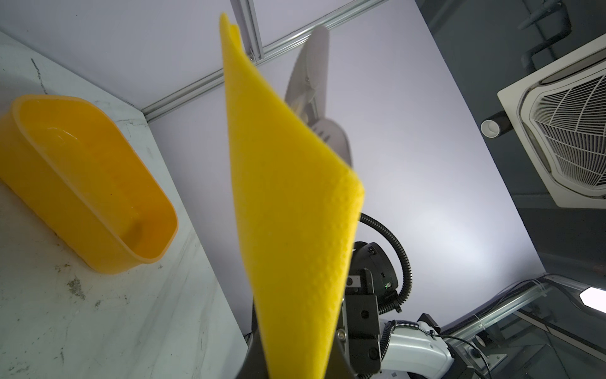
Input: Fingertips: closer than 17 cm to the orange plastic tub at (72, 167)? (Y/N)
Output: N.
